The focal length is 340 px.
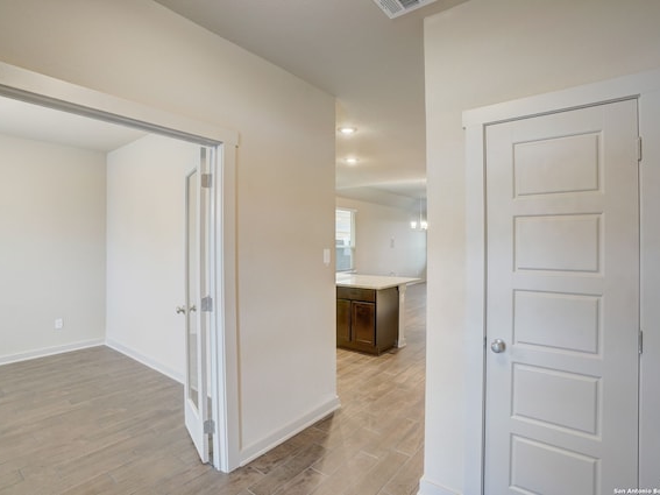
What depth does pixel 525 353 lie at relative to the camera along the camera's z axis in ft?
5.34

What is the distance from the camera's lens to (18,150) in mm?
4357

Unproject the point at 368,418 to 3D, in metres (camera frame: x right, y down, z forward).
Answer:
(0.33, 1.45, 2.91)

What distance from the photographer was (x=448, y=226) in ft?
6.09

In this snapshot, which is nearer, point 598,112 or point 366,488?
point 598,112

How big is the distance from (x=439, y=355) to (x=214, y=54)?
2263mm

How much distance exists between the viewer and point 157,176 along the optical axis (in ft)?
13.3

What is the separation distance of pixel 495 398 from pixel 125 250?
4.71 metres

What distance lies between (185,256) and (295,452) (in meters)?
1.66

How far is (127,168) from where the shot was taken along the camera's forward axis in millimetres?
4627

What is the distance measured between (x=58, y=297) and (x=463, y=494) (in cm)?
524

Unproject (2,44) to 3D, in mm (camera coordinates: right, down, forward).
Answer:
(-1288, -799, 1400)

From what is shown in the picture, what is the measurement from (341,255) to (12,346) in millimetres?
5968

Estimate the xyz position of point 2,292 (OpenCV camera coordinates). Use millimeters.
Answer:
(-3931, 546, 4274)

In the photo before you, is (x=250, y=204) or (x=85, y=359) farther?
(x=85, y=359)

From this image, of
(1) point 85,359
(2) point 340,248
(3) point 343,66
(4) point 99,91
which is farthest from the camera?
(2) point 340,248

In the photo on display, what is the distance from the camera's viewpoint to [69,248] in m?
4.78

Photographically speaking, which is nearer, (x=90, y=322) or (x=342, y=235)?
(x=90, y=322)

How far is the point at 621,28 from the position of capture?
56.1 inches

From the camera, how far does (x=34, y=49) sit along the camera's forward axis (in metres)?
1.47

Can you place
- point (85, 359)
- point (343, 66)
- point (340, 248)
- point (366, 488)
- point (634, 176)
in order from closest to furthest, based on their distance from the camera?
point (634, 176), point (366, 488), point (343, 66), point (85, 359), point (340, 248)

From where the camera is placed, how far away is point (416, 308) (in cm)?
763

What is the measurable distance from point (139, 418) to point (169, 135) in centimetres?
242
